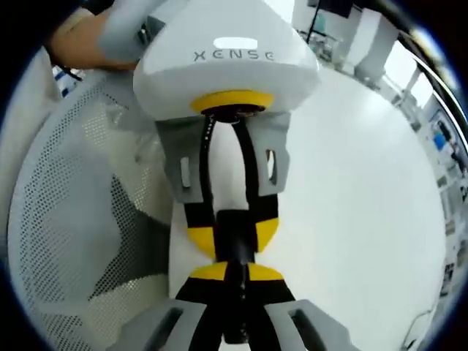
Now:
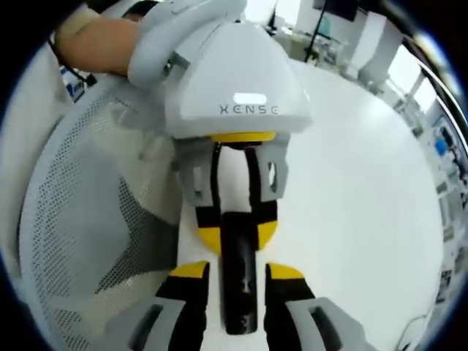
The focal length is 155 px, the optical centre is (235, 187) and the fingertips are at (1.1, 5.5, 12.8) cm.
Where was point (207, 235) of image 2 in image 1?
[199, 236]
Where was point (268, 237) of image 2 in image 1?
[268, 237]
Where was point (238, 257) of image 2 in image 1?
[235, 259]
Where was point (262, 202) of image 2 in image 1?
[261, 197]
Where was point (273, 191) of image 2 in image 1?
[273, 183]
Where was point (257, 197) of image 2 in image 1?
[254, 191]
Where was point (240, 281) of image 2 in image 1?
[240, 286]
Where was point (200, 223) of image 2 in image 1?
[190, 222]
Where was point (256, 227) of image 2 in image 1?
[254, 226]
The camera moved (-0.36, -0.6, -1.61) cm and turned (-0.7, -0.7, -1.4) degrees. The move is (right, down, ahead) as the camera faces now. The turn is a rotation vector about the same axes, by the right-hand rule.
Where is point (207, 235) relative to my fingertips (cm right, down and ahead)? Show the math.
Match in image 1: (199, 236)
Lens distortion: small
With the camera's turn undone = (199, 236) rotated by (0.7, 0.7, 1.4) degrees = (200, 233)
Shift in x = 200 - 207 = -7 px, too small to triangulate
Depth by eye: about 14.5 cm
Right of the camera: about -2.7 cm
Down from the camera: about 4.7 cm
Offset = (right, down, depth) - fingertips = (-2.7, 4.7, 14.5) - (1.1, 5.5, 12.8) = (-3.8, -0.8, 1.7) cm
Between the fingers? no
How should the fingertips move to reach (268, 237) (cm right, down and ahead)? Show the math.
Match in image 1: (268, 237)
Lens distortion: small
With the camera's turn undone = (268, 237) rotated by (0.7, 0.7, 1.4) degrees = (269, 236)
Shift in x = 269 - 268 = 1 px, too small to triangulate
Depth by eye: about 15.3 cm
Right of the camera: about 3.4 cm
Down from the camera: about 5.2 cm
Offset = (right, down, depth) - fingertips = (3.4, 5.2, 15.3) - (1.1, 5.5, 12.8) = (2.3, -0.3, 2.5) cm
Between the fingers? no
